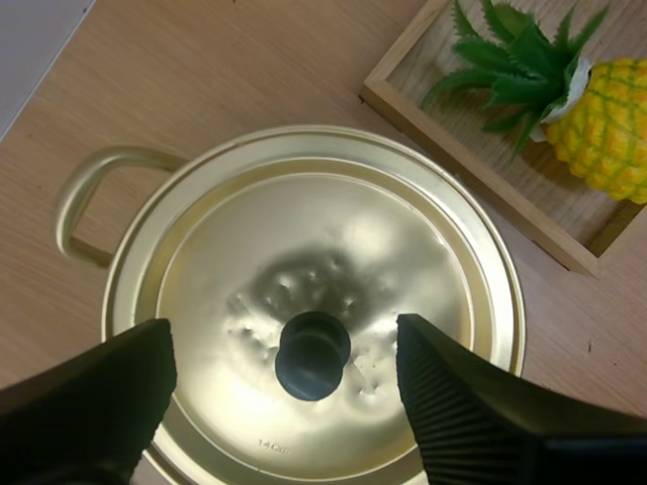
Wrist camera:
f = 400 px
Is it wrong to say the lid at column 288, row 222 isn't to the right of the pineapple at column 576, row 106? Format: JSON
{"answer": "no"}
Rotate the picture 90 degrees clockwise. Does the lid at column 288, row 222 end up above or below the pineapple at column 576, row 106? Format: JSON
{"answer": "above"}
